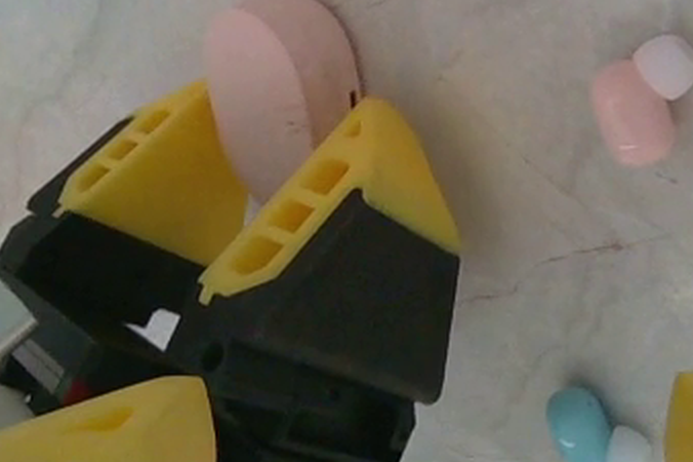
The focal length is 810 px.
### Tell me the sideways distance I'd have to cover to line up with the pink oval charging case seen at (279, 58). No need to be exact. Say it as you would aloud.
Left four centimetres

